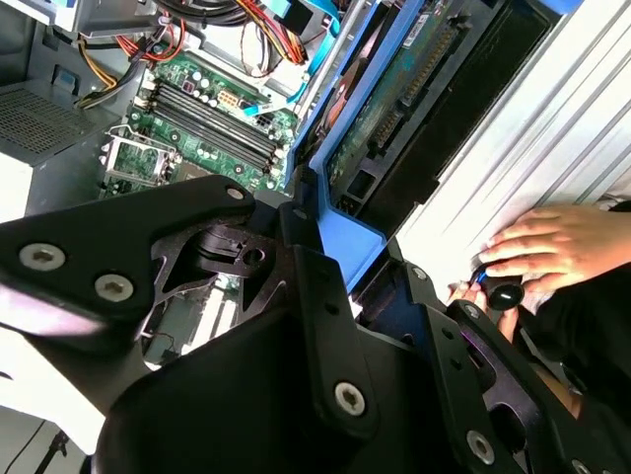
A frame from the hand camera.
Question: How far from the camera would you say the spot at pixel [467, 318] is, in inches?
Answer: 4.6 in

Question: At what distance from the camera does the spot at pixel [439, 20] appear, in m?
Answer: 0.116 m

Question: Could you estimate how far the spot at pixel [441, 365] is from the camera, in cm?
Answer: 8.4 cm

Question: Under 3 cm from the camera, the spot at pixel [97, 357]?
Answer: No

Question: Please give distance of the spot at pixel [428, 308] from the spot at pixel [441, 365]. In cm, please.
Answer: 2.2 cm

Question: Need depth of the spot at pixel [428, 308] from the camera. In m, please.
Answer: 0.104 m

